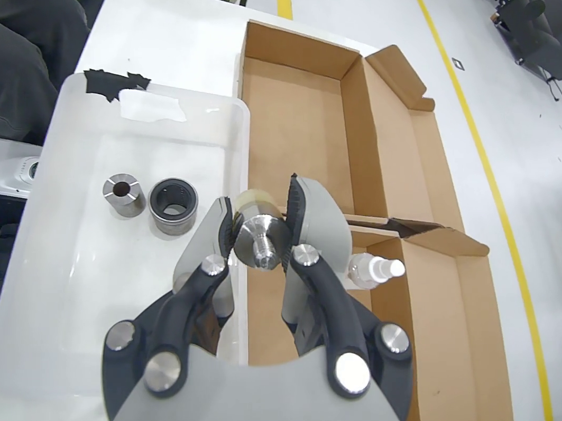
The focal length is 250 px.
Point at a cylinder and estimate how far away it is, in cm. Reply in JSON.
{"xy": [123, 194], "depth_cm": 29.2}
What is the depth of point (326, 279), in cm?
8.1
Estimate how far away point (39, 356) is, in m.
0.245
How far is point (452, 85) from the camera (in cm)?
184.7
